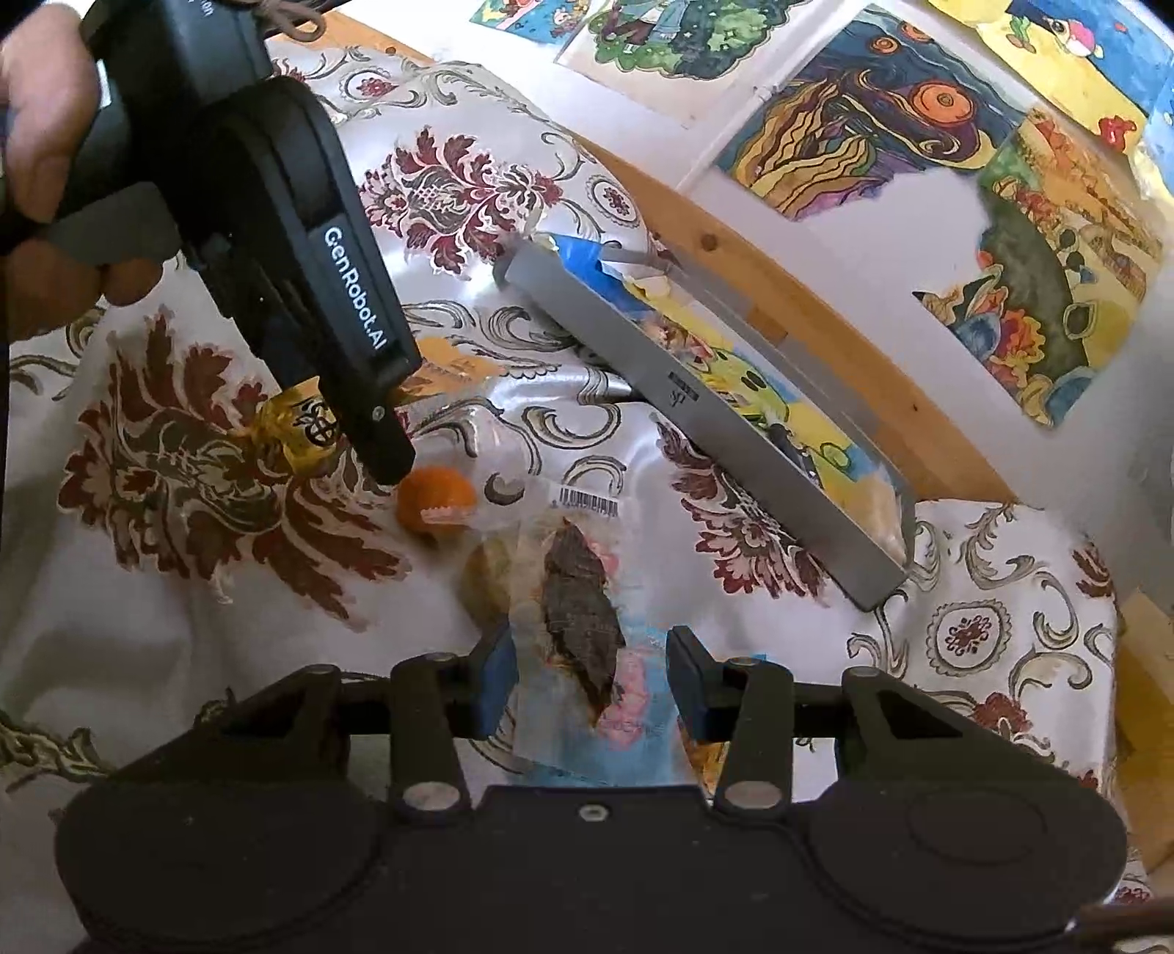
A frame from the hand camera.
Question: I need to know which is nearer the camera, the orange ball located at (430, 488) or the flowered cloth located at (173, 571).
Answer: the flowered cloth

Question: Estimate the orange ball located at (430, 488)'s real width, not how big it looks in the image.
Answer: 3.6 cm

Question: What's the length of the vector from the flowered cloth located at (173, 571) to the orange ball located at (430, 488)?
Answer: 11.8 cm

